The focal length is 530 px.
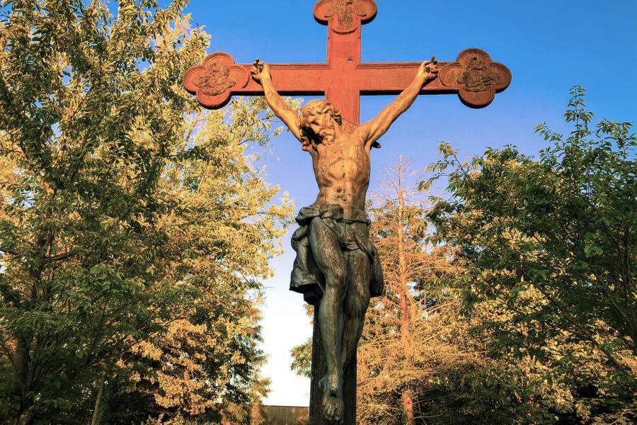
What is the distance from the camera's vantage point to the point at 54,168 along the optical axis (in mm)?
8016

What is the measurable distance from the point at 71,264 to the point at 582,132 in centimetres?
883

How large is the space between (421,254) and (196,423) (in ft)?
31.8

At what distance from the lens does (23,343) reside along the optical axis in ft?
26.0

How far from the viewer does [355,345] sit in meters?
3.15

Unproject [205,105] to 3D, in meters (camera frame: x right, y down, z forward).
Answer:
(-0.94, -0.90, 4.41)

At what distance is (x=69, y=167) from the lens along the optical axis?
8125 mm

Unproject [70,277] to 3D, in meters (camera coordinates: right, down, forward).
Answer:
(-3.57, 0.93, 7.59)

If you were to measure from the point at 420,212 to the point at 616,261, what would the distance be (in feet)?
20.4

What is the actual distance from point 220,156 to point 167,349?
9496 millimetres

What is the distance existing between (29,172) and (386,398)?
44.6ft

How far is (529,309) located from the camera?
12.1 m

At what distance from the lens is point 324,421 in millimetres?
2979

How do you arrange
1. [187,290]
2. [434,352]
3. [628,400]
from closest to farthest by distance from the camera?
1. [187,290]
2. [628,400]
3. [434,352]

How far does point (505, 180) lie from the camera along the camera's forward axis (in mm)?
10008

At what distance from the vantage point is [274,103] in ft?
13.5

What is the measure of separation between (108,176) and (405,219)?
12246 millimetres

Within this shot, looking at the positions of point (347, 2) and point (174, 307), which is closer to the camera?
point (347, 2)

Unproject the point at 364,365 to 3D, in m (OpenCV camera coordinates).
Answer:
(1.57, 5.20, 17.89)

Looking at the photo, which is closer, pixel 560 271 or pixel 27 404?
pixel 27 404

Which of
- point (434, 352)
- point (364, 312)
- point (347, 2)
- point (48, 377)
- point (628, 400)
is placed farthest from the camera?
point (434, 352)

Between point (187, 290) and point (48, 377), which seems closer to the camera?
point (48, 377)

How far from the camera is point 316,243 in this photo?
3.20m
